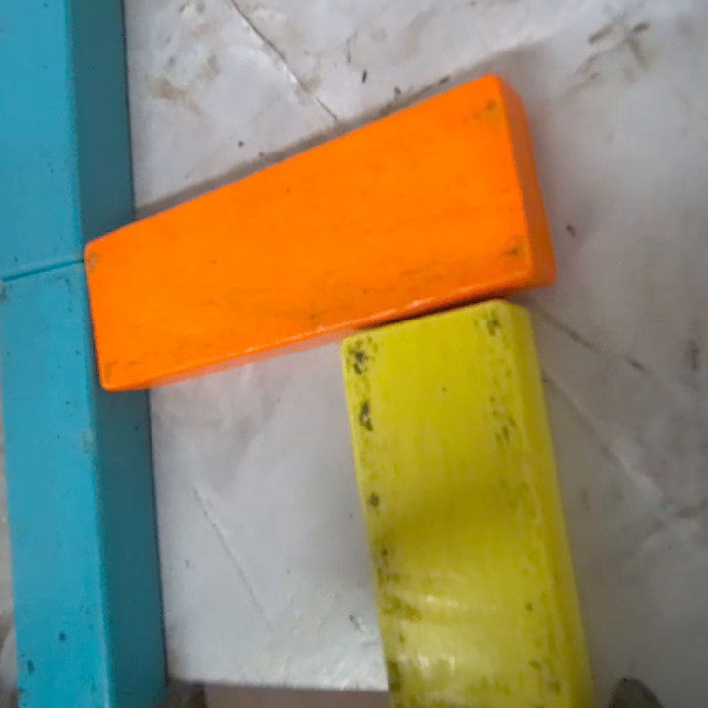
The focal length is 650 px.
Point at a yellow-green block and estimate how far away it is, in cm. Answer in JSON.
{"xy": [456, 470], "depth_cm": 9.4}
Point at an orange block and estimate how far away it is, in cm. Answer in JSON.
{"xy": [386, 227], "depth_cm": 10.0}
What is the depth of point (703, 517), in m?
0.093
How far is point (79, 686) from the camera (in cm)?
13.0
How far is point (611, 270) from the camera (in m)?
0.098
